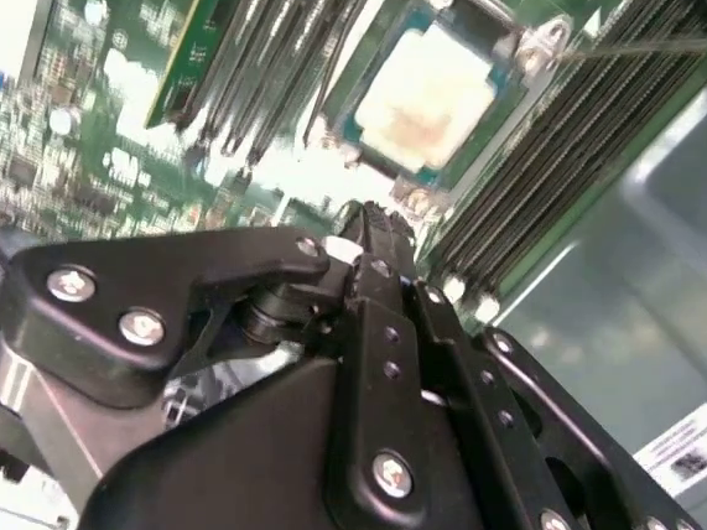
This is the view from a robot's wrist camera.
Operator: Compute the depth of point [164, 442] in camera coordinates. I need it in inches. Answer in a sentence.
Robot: That's 2.3 inches.
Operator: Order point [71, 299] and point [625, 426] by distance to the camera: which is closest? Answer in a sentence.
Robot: Point [71, 299] is in front.
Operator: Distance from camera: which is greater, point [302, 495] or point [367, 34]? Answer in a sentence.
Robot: That's point [367, 34].
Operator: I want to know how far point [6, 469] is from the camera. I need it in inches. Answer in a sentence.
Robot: That's 7.9 inches.
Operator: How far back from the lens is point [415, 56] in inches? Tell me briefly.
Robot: About 7.0 inches from the camera.
